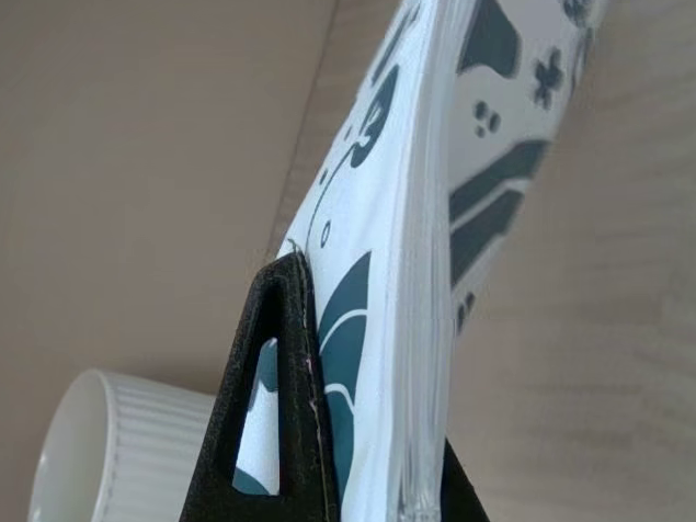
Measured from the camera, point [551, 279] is 246 millimetres away.
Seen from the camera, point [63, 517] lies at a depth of 296 millimetres.
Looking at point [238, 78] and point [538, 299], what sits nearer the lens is point [538, 299].
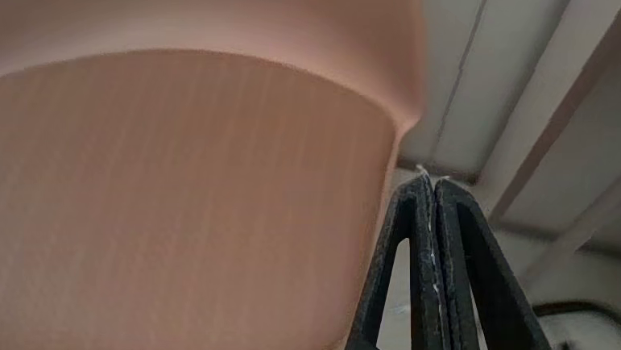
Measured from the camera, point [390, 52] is 628 millimetres away.
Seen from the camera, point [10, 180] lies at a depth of 609 millimetres.
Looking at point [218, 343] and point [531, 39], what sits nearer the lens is point [218, 343].
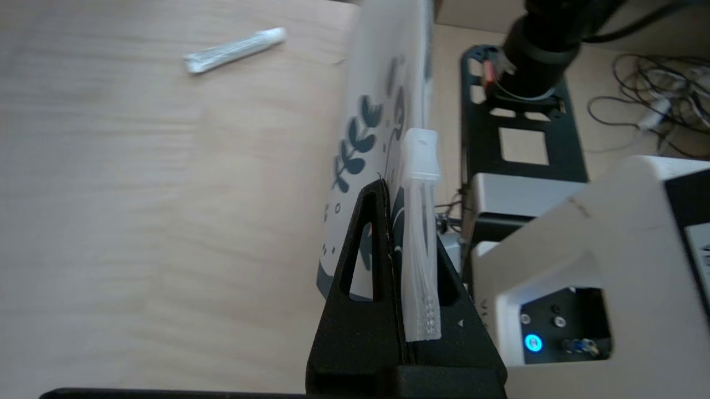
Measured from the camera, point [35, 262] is 191 millimetres away.
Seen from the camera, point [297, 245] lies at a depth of 212 millimetres.
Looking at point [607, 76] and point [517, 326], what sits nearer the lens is point [517, 326].
